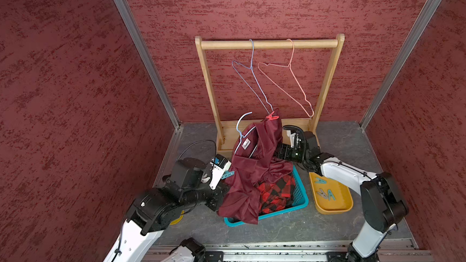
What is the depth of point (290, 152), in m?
0.812
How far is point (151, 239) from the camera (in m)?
0.390
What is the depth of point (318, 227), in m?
0.842
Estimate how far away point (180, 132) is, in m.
1.205
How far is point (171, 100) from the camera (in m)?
1.130
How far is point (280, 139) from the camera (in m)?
0.950
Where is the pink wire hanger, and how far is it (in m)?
(311, 117), 0.785 m
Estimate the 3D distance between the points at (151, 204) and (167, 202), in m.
0.030
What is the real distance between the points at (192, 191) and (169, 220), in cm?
8.8
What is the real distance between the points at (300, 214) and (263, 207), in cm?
18.9
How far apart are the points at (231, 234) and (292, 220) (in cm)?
27.1
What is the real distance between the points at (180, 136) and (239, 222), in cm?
68.2
